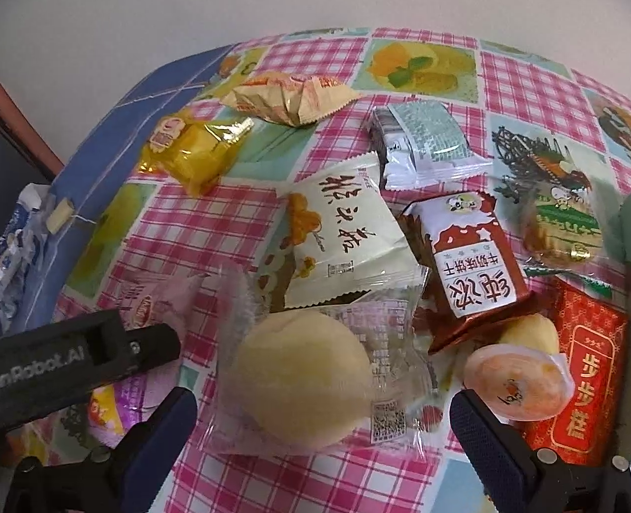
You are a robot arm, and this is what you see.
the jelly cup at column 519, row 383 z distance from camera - 9 centimeters
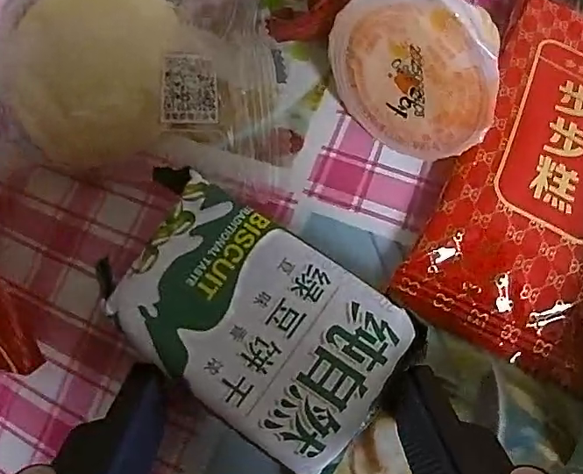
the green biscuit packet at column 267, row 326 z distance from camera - 11 centimeters
